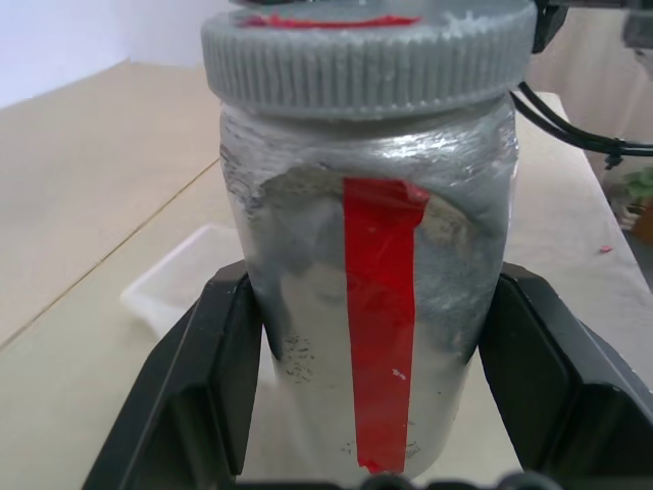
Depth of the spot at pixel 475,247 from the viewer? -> 64 millimeters.
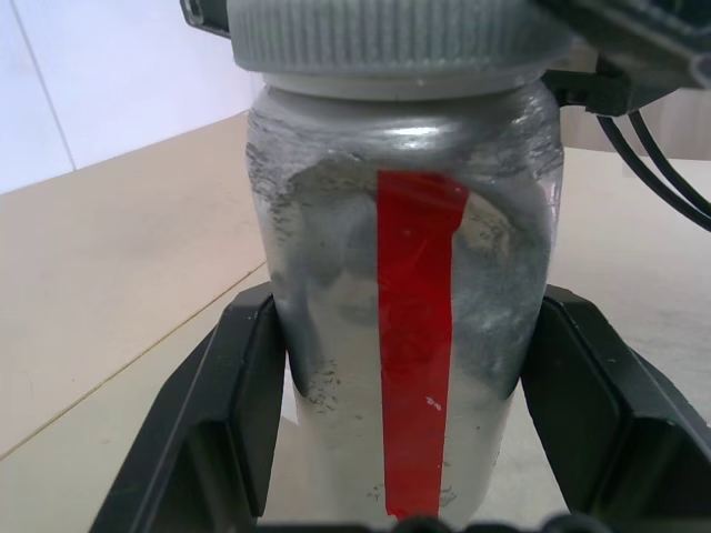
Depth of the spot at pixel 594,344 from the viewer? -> 67 millimeters.
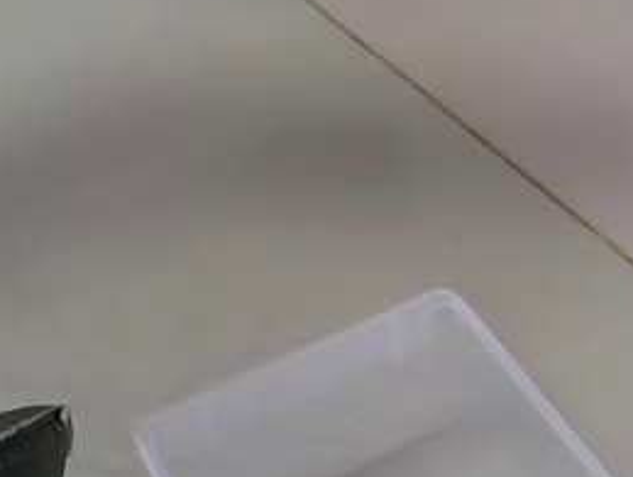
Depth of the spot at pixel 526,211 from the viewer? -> 327 millimeters.
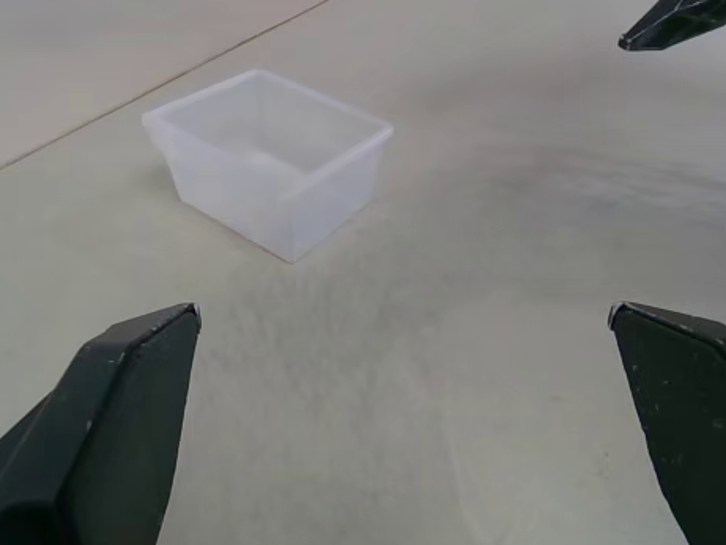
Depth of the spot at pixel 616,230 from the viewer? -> 302 millimeters.
